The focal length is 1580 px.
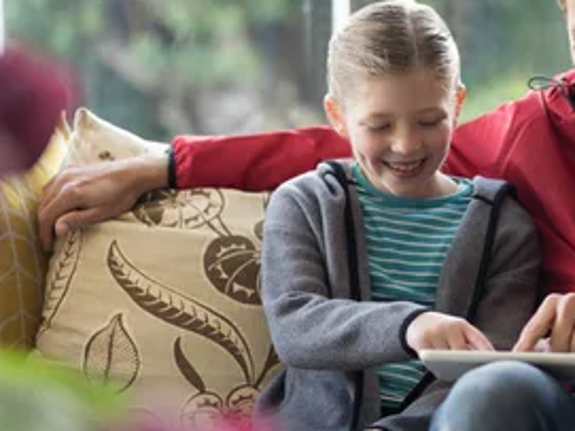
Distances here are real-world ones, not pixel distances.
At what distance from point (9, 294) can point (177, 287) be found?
0.25 meters

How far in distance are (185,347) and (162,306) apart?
8 centimetres

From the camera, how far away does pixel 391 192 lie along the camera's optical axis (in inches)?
83.9

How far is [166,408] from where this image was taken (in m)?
0.69

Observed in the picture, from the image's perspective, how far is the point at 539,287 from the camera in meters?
2.17

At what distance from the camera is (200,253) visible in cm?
232

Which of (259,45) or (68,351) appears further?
(259,45)

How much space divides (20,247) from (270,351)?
410 millimetres

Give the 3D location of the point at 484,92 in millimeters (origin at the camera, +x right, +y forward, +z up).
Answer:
(432, 3464, 271)

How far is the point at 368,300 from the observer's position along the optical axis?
2.07 metres

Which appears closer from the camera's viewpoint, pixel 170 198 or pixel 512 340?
pixel 512 340

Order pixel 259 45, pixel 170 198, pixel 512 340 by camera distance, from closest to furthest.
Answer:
pixel 512 340 < pixel 170 198 < pixel 259 45

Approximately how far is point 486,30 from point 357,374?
5.28 ft

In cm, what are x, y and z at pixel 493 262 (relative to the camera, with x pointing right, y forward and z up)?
(27, 209, -6)

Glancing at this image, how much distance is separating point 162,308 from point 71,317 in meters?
0.14

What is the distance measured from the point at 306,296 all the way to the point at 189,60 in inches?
65.8

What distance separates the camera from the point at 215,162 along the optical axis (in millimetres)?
2418

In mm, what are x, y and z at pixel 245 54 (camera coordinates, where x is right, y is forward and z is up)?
(-94, 3596, 362)

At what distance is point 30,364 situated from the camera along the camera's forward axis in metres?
0.67

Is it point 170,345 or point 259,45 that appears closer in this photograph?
point 170,345

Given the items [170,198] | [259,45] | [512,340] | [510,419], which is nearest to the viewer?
[510,419]

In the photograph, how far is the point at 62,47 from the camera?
144 inches

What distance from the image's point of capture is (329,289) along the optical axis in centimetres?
208
